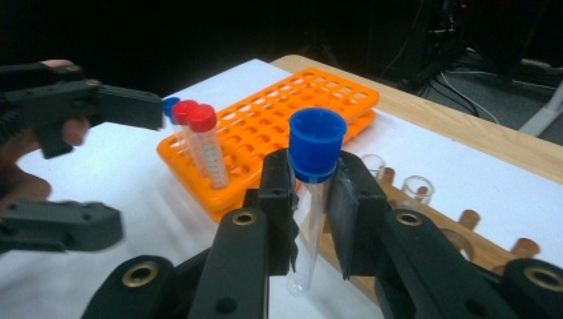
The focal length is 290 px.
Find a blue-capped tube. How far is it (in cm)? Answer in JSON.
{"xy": [318, 125], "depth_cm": 7.2}
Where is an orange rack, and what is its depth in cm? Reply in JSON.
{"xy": [252, 125], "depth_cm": 32.1}
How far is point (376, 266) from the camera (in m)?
0.076
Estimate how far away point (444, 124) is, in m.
0.398
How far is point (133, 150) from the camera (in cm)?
39.2
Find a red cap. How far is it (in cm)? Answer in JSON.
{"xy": [202, 117], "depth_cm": 20.1}
